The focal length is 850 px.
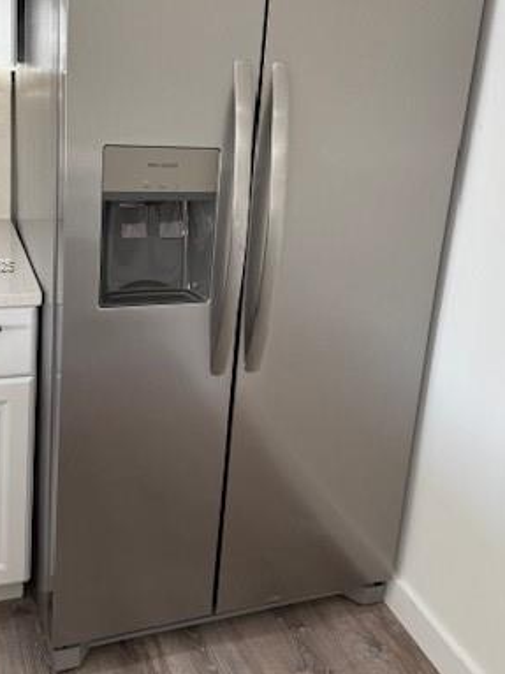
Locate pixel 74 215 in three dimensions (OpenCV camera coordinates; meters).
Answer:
(-0.35, -0.24, 1.67)

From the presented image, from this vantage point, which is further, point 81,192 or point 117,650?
point 117,650

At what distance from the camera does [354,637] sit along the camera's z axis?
90.6 inches

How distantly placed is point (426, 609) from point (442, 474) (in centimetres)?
38

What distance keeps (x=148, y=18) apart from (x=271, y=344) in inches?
30.0

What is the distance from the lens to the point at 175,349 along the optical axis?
1869 mm

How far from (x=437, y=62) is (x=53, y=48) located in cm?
83

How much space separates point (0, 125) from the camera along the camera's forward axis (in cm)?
235

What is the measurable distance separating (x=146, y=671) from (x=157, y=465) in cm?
54

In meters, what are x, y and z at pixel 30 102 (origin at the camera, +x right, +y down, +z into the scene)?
(-0.53, -0.55, 1.97)

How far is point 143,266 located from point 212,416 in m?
0.39

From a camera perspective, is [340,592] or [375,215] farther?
[340,592]

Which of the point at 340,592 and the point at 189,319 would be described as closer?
the point at 189,319

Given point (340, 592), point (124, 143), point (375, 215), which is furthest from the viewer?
point (340, 592)

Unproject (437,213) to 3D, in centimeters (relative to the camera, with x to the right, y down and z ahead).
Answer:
(44, -29, 201)

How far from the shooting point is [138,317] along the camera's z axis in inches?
71.1

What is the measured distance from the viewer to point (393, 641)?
2.30 meters

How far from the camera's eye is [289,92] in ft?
5.66

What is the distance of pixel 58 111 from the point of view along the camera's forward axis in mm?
1624

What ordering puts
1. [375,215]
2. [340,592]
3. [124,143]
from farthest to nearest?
[340,592]
[375,215]
[124,143]

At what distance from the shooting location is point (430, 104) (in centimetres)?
189

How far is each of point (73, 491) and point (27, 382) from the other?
0.90ft

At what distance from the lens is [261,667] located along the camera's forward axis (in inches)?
85.6
